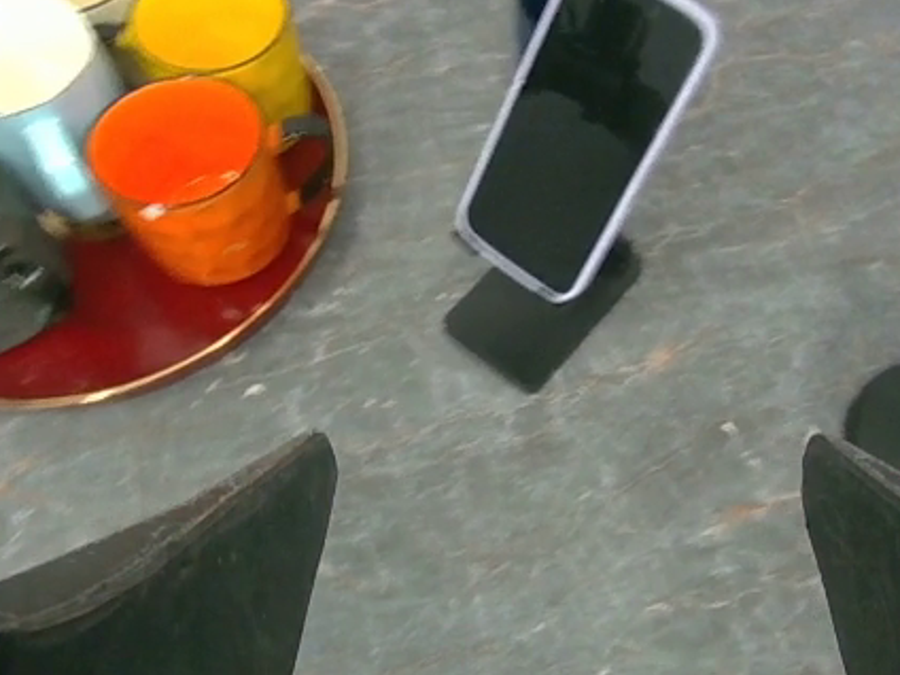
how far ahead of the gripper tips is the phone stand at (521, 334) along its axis 234 mm ahead.
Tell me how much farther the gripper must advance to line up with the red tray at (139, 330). Estimated 228 mm.
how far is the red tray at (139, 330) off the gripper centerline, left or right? Just about 244 mm left.
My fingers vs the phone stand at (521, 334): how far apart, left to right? Roughly 28 mm left for the phone stand at (521, 334).
